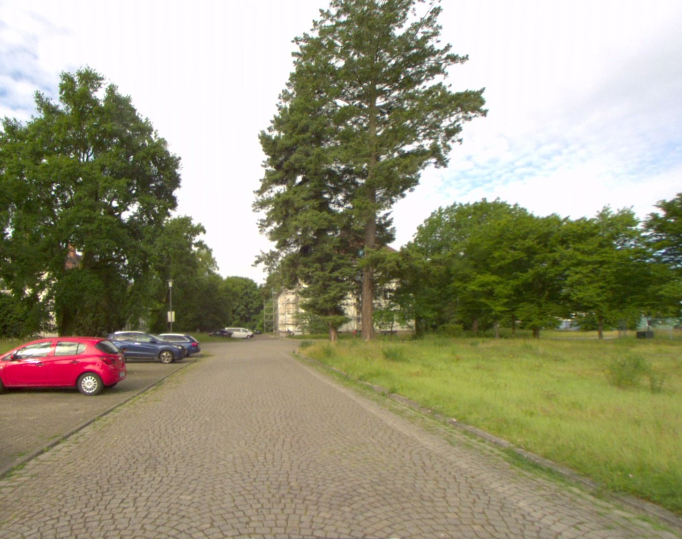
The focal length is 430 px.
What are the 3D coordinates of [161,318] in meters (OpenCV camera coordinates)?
(-33.54, 8.59, 73.56)

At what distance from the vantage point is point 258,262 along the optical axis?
37383mm

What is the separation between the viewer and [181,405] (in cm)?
868

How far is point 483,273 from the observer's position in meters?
42.5

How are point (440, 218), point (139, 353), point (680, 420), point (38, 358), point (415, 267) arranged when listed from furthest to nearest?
1. point (440, 218)
2. point (415, 267)
3. point (139, 353)
4. point (38, 358)
5. point (680, 420)

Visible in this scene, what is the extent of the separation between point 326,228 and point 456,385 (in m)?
22.1

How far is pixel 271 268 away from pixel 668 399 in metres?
31.0

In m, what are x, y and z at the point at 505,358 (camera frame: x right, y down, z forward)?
(6.80, 3.96, 19.99)

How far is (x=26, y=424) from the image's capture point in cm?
663

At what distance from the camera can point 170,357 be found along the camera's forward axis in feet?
63.2

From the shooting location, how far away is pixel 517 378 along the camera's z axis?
42.4ft

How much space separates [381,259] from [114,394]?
20.6m

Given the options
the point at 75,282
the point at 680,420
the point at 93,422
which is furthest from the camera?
the point at 75,282

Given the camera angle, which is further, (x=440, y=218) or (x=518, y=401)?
(x=440, y=218)

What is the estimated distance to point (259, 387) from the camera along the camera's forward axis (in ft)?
37.4

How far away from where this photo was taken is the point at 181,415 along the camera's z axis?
25.4 ft

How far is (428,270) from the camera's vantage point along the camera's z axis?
31.9 metres

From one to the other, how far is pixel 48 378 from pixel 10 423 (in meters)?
2.48

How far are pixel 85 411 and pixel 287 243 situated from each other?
27906 millimetres

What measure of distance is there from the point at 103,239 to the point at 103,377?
2886 centimetres

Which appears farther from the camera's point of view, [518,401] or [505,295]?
[505,295]

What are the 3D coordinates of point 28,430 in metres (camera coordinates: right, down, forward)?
(-5.53, 2.79, 6.32)

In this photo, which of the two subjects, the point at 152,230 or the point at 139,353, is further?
the point at 152,230
